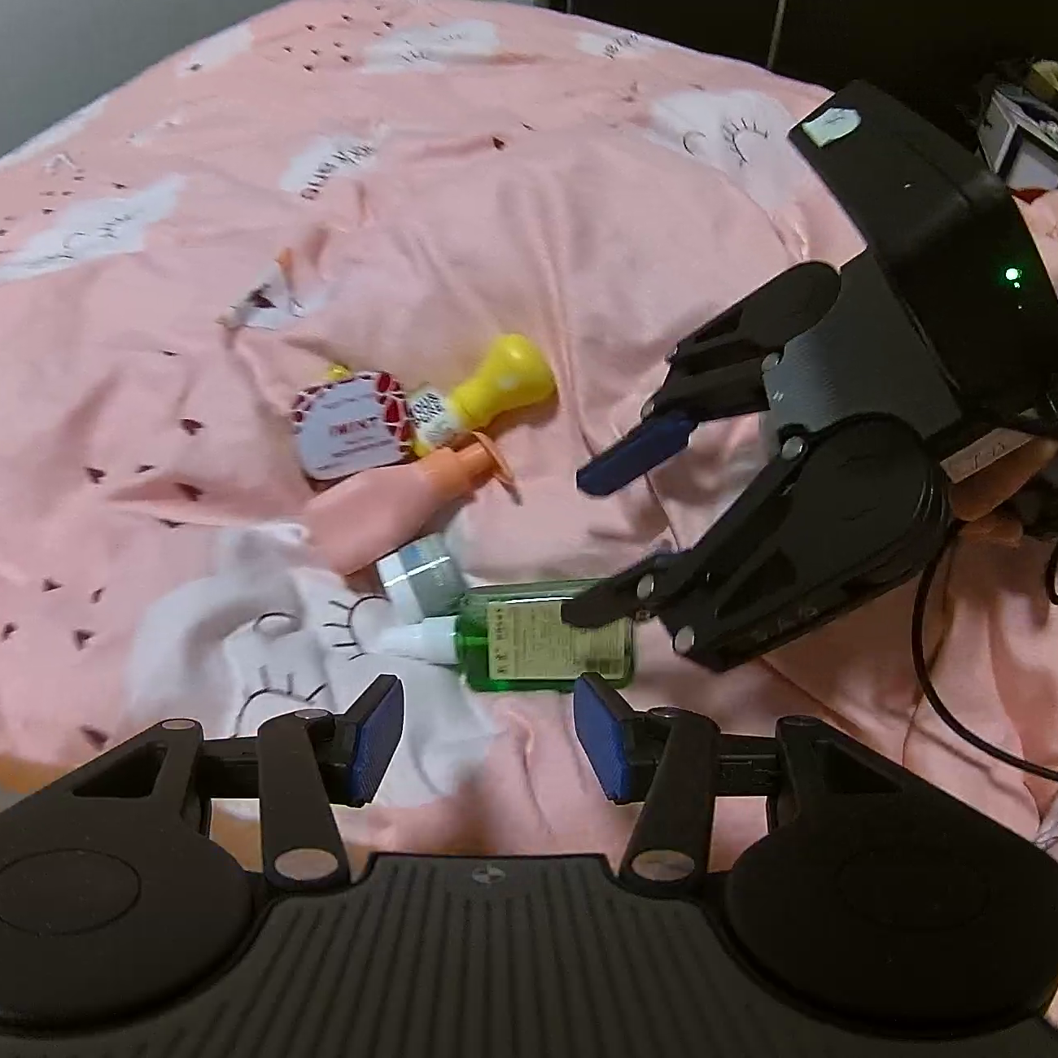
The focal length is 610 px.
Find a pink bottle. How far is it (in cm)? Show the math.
Position in the image: (395, 501)
Edges: (315, 551), (483, 444)
Size in pixels = √((483 − 315)² + (551 − 444)²) = 199 px
True size ≈ 9.9 cm
Distance from the camera = focal length × true size ÷ size in pixels = 610 × 9.9 ÷ 199 = 30.3 cm
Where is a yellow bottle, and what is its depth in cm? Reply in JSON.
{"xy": [497, 391], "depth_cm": 29.6}
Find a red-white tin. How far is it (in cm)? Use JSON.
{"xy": [351, 436], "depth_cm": 28.8}
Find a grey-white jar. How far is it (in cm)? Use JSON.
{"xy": [424, 574], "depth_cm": 27.8}
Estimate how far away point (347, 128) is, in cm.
52.1
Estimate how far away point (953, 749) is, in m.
0.188
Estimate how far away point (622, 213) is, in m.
0.304
